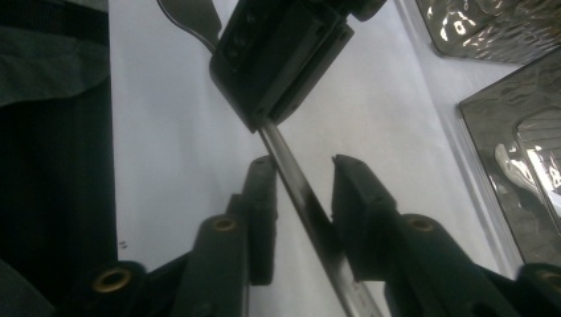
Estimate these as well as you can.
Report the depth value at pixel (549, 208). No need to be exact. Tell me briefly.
Seen from the camera, pixel (549, 208) lies at a depth of 18 cm.
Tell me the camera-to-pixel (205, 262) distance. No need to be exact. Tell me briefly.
The camera sees pixel (205, 262) at a depth of 5 cm.
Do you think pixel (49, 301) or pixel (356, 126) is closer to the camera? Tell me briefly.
Between pixel (49, 301) and pixel (356, 126), the lens is nearest to pixel (49, 301).
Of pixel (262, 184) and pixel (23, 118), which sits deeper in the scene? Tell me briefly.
Checking pixel (262, 184) against pixel (23, 118), the farther from the camera turns out to be pixel (23, 118).
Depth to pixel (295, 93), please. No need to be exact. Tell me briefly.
The estimated depth of pixel (295, 93) from the camera is 9 cm.
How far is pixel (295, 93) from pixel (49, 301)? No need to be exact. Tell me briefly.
Pixel (295, 93) and pixel (49, 301) sit about 15 cm from each other.
